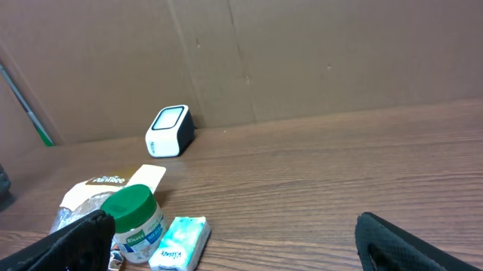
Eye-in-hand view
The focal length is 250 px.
Input: Reading the photo row by row from the top, which of the green lid or the teal wipes pack would you reach first?
Output: the green lid
Input: If the green lid were pushed to the right in the image, would it end up nearer the photo's centre?
Output: yes
Input: If you crop this photo from the top edge downward, is the teal wipes pack the last of the two to be cut away, compared with the green lid?
Output: yes
